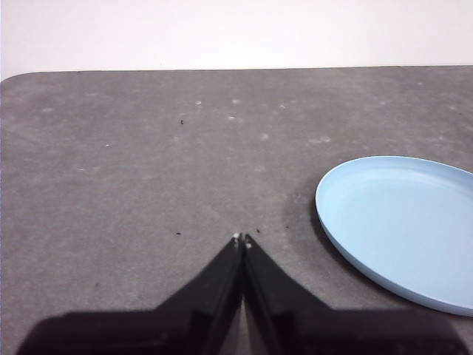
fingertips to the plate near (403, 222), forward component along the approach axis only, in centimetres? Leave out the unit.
17.1

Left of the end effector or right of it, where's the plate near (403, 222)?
right

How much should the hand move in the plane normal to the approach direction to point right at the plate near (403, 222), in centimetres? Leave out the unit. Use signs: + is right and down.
[15.3, 8.0]

